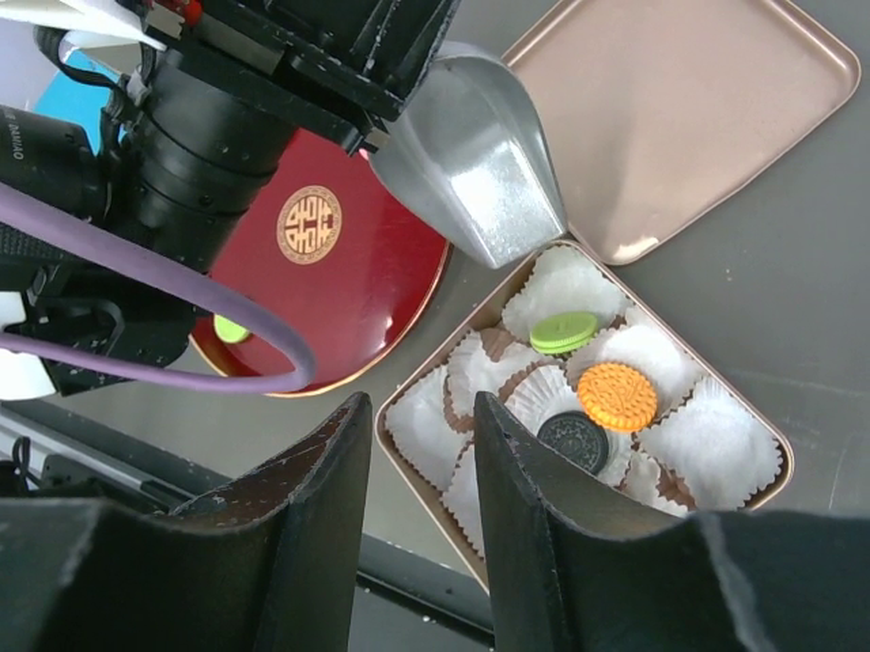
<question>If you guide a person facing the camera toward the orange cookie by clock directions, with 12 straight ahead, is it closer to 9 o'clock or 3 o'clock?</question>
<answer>9 o'clock</answer>
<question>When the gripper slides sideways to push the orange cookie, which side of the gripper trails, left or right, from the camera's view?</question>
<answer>Left</answer>
